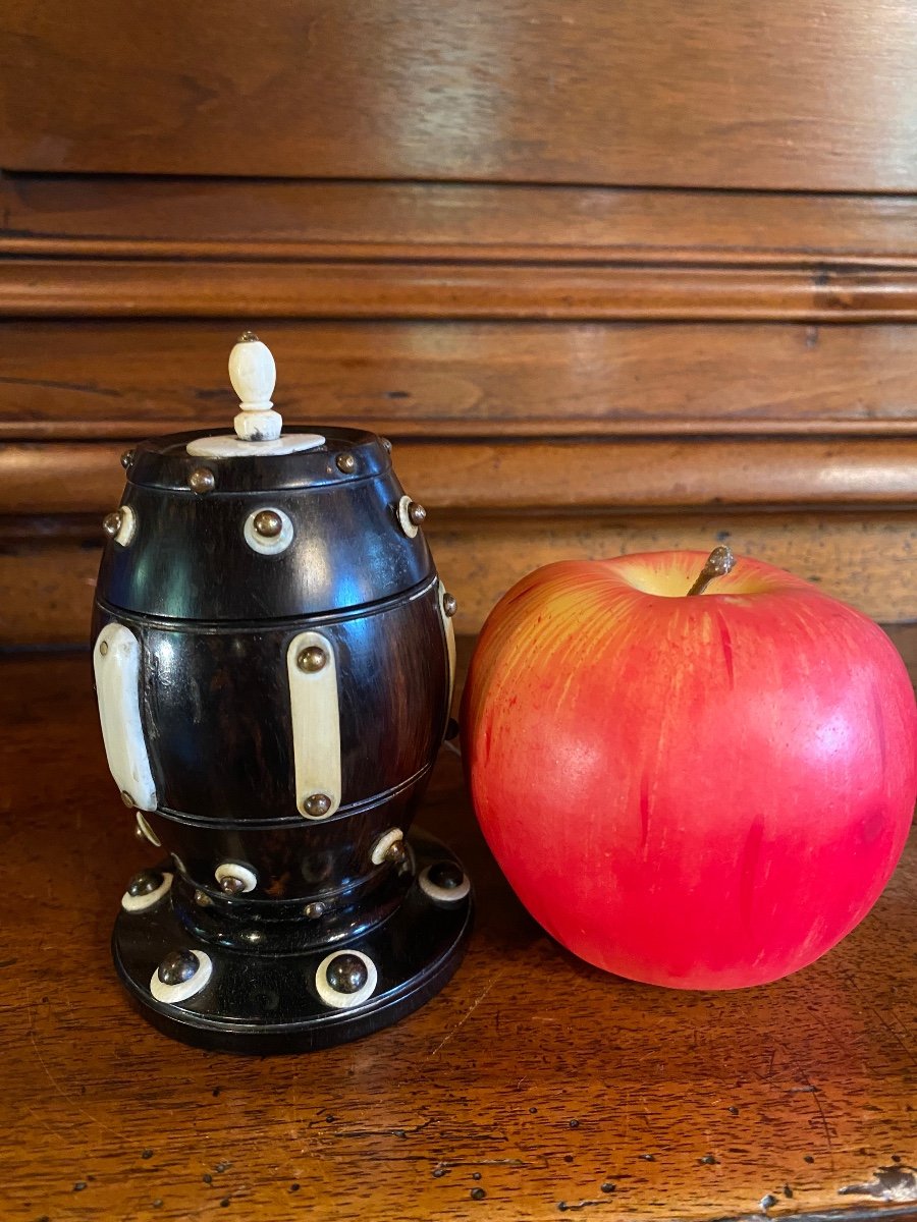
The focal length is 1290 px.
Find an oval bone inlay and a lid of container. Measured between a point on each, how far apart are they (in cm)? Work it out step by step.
Oval bone inlay: at (316, 725), depth ~ 23.3 cm
Lid of container: at (261, 517), depth ~ 22.8 cm
Gap across the image ~ 3.8 cm
Depth gap = 23.3 - 22.8 = 0.5 cm
Distance = sqrt(gap across the image**2 + depth gap**2) = sqrt(3.8**2 + 0.5**2) = 3.8 cm
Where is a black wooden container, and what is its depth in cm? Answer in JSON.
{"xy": [274, 731], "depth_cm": 23.3}
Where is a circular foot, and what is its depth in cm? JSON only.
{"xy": [302, 979], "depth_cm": 25.1}
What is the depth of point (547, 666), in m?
0.242
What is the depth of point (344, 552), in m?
0.237
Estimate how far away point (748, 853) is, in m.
0.228
